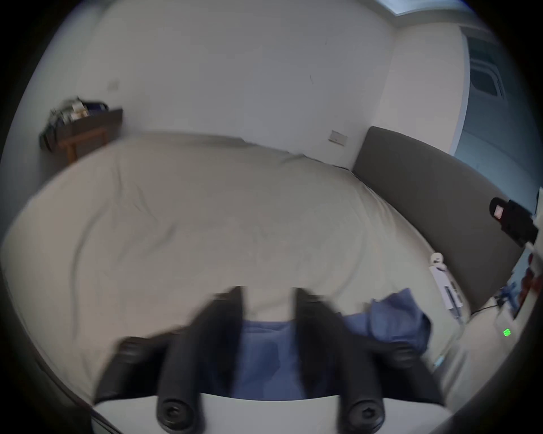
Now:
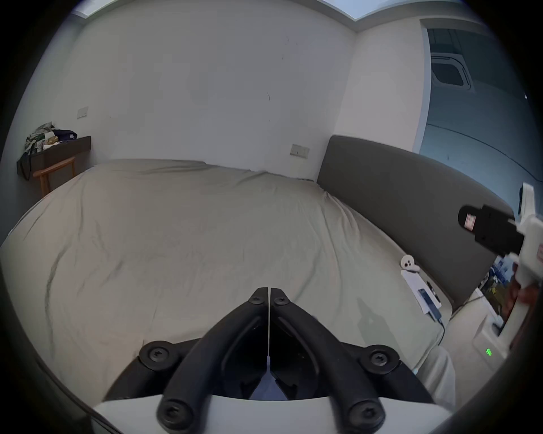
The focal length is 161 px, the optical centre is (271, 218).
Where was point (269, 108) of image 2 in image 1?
[311, 93]
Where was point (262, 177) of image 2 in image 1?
[300, 161]
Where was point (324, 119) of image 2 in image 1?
[364, 110]
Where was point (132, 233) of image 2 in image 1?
[178, 201]
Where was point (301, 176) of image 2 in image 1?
[337, 163]
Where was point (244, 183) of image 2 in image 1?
[285, 164]
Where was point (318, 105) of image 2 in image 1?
[359, 95]
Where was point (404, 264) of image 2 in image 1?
[433, 261]
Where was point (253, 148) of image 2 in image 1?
[292, 130]
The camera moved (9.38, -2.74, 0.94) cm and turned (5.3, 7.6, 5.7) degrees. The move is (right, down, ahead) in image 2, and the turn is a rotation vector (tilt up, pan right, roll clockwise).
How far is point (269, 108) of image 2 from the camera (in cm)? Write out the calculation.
In image 1: (311, 93)
Lens distortion: too large to triangulate
Depth by eye ≈ 110.5 cm
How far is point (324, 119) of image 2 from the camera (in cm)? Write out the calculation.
In image 1: (364, 110)
Lens distortion: too large to triangulate
Depth by eye ≈ 124.5 cm
